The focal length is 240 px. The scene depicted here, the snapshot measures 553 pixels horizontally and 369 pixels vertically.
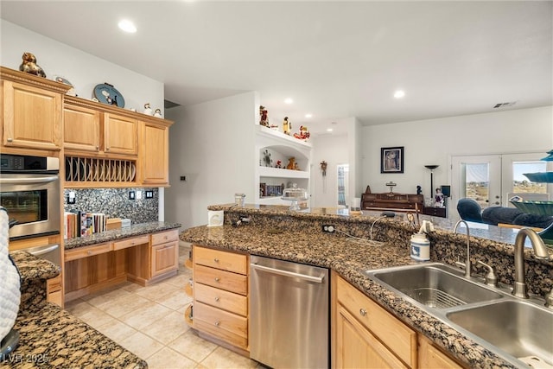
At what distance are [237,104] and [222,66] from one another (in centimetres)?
98

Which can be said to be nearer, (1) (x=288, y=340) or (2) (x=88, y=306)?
(1) (x=288, y=340)

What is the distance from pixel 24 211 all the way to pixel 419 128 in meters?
7.20

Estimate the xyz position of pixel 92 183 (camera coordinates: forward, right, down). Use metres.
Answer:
(2.78, -2.12, -0.01)

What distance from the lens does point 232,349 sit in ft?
6.46

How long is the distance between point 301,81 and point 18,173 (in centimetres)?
344

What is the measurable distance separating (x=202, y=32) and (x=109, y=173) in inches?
79.5

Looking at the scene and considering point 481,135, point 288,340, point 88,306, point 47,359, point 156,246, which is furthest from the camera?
point 481,135

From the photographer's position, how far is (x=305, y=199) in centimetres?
253

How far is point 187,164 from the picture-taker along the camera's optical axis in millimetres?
4762

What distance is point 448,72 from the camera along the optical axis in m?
3.36

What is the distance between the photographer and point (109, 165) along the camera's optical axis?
304cm

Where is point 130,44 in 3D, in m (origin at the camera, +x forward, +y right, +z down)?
(2.73, -1.66, -1.58)

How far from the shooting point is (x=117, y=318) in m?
2.46

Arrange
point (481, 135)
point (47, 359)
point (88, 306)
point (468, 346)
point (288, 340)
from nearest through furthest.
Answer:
point (47, 359)
point (468, 346)
point (288, 340)
point (88, 306)
point (481, 135)

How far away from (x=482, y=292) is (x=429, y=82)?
142 inches

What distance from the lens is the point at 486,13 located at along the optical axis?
223 cm

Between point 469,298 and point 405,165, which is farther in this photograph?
point 405,165

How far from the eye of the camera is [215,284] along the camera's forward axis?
1925mm

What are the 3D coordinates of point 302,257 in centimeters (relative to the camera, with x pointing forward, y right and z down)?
(153, 17, 47)

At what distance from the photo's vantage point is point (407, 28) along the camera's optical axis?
2.42 metres

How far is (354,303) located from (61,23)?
3.56 meters

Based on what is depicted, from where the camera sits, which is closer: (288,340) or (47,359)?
(47,359)
